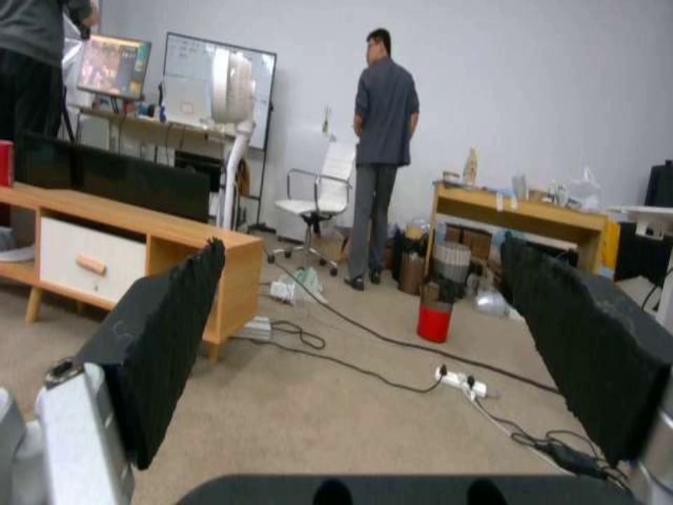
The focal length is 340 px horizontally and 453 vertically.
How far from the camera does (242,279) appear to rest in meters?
1.205

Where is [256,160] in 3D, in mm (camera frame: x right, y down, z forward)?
(-987, -824, 4149)

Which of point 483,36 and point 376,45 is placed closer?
point 376,45

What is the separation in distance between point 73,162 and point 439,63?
11.631ft

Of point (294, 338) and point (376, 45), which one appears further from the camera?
point (376, 45)

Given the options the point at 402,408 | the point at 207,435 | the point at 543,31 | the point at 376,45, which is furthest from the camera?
the point at 543,31

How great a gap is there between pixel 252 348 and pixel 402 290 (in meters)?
1.703

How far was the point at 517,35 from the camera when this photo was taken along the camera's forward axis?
3721mm

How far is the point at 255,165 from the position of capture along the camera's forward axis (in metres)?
4.155

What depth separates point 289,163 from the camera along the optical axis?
4.117m

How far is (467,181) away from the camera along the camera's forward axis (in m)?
2.964

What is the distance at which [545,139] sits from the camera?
146.08 inches

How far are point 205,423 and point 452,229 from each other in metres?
2.992

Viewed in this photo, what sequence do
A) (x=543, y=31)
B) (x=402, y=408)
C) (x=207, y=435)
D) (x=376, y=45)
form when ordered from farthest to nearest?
(x=543, y=31) → (x=376, y=45) → (x=402, y=408) → (x=207, y=435)

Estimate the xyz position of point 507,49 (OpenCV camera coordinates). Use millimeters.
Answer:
(1869, -1658, 3739)

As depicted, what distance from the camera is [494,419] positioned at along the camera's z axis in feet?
4.361

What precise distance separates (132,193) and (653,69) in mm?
4817

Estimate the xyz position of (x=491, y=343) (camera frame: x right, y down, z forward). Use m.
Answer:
(0.971, 0.439, 2.136)

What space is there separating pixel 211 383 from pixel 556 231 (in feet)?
10.198

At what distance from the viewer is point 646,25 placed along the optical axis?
3.554 m

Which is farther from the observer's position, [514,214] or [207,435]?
[514,214]

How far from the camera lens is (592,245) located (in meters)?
2.834

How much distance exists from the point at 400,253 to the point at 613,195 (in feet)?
8.030
